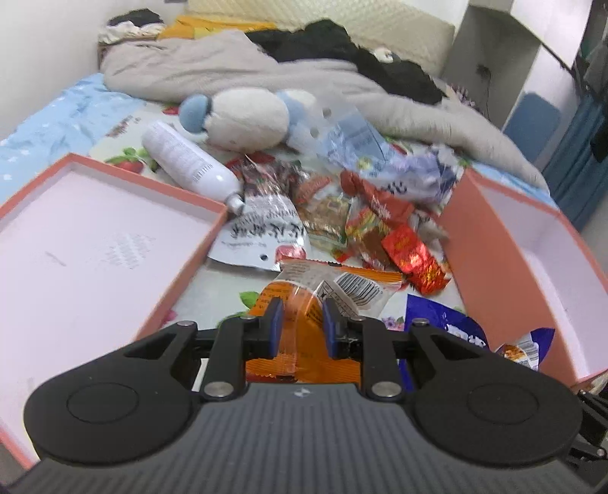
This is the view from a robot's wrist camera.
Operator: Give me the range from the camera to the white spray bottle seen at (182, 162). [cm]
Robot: The depth is 34.5 centimeters.
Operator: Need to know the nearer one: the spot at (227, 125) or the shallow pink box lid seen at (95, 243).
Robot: The shallow pink box lid seen at (95, 243), I think.
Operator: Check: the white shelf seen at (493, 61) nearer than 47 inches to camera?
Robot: No
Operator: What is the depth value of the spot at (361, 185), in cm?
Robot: Approximately 41.2 centimeters.
